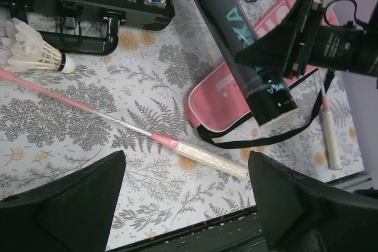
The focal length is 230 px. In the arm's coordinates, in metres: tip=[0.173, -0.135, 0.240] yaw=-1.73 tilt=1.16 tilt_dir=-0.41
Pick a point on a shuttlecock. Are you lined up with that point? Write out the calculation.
Shuttlecock: pixel (34, 50)
Spot straight below the gripper: (115, 169)
Offset right in the image ≈ -0.118 m
Offset up in the image ≈ 0.142 m
Image right, in the arm's axes = (cos(yaw), sin(yaw)) = (cos(-1.73), sin(-1.73)) = (-0.159, -0.987)
Image up, in the arm's axes = (-sin(yaw), cos(yaw)) = (0.987, -0.159)
Move = offset right × image right + offset up × image up = -0.118 × (-0.159, -0.987) + 0.142 × (0.987, -0.159) = (0.159, 0.094) m
New position = tip + move = (0.173, -0.135) + (0.159, 0.094) = (0.332, -0.041) m
Distance to move = √(0.159² + 0.094²) = 0.185 m
Lined up (within 0.02 m)? 0.185 ≥ 0.02, so no
